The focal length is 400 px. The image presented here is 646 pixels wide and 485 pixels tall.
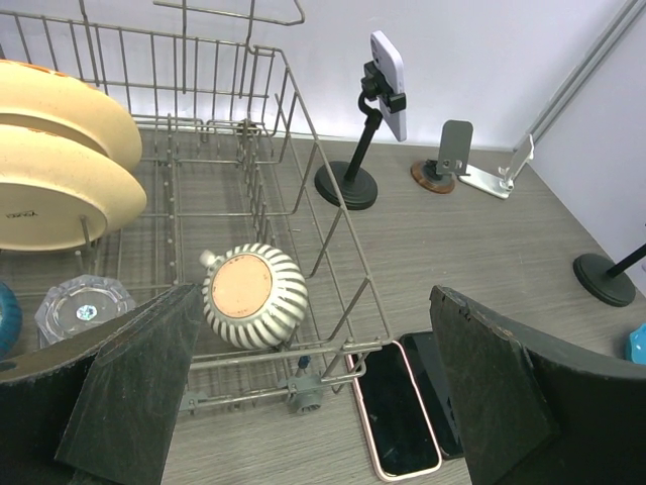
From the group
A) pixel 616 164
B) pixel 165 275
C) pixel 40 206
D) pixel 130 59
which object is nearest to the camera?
pixel 40 206

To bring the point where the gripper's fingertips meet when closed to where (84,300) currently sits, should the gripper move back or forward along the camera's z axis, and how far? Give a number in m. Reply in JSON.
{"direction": "forward", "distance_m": 0.155}

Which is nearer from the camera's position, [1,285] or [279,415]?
[1,285]

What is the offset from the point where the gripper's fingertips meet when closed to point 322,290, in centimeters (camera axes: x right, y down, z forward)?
(0.1, 4.3, 38.6)

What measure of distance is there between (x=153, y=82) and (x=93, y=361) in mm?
613

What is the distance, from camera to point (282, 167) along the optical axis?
680 mm

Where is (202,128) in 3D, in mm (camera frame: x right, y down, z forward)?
(-204, -195, 664)

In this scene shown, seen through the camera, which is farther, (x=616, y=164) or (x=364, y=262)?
(x=616, y=164)

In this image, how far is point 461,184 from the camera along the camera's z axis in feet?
2.632

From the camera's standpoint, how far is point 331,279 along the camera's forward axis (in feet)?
1.808

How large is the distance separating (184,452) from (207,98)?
1.675 ft

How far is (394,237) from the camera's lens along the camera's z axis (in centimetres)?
64.1

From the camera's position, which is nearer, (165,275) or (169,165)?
(165,275)

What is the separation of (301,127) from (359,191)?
0.658 feet

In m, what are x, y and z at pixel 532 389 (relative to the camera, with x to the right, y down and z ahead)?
(0.042, 0.029, 0.079)

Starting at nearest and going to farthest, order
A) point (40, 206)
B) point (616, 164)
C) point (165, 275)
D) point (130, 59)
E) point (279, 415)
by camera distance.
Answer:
point (40, 206) < point (279, 415) < point (165, 275) < point (130, 59) < point (616, 164)

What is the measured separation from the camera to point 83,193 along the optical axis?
0.331m

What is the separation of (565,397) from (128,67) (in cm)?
66.4

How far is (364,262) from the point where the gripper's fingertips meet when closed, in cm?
22.2

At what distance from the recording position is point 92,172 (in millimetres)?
324

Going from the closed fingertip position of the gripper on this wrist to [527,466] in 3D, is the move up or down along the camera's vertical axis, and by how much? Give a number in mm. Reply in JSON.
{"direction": "down", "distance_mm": 28}

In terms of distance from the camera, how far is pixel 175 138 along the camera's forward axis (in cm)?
63.7

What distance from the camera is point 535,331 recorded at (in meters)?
0.098

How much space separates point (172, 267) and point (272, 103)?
375 millimetres

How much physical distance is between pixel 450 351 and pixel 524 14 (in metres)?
0.820

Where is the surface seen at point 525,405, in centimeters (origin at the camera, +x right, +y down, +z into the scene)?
(4.2, 3.4, 8.2)

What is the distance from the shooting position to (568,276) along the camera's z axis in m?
0.704
